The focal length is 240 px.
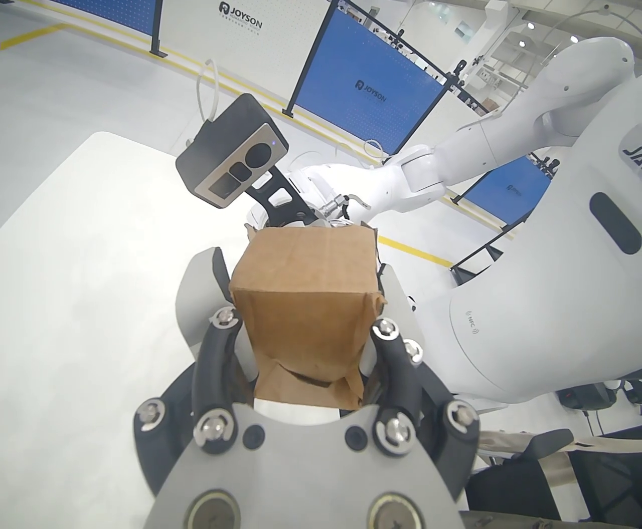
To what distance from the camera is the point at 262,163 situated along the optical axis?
0.157 m

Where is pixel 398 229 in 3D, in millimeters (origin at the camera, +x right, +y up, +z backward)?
(915, 390, -2371)

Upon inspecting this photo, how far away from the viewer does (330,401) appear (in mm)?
128

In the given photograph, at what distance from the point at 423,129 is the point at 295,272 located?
3654 mm

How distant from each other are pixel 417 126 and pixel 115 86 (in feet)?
10.081

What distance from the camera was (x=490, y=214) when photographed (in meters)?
3.922

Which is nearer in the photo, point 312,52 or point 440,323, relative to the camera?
point 440,323

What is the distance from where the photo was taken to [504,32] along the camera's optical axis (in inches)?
120.17

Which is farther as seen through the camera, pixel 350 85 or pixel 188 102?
pixel 350 85

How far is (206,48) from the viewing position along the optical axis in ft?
7.427

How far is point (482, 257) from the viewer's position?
271.8cm

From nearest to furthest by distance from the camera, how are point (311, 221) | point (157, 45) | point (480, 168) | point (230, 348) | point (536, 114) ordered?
1. point (230, 348)
2. point (311, 221)
3. point (536, 114)
4. point (480, 168)
5. point (157, 45)

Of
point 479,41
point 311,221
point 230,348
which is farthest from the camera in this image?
point 479,41

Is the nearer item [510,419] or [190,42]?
[510,419]

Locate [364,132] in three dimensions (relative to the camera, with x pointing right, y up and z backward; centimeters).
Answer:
(72.1, 171.1, -295.8)

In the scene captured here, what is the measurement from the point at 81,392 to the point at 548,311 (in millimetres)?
597

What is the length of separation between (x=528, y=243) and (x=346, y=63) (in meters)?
2.926

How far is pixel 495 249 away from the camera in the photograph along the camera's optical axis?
207.4 cm

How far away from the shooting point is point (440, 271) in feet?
7.416

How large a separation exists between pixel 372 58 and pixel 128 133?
238.4cm

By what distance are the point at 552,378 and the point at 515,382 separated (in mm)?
50

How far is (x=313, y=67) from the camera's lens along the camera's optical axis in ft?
7.903

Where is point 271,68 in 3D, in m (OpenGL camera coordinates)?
(-0.368, 2.097, -2.415)
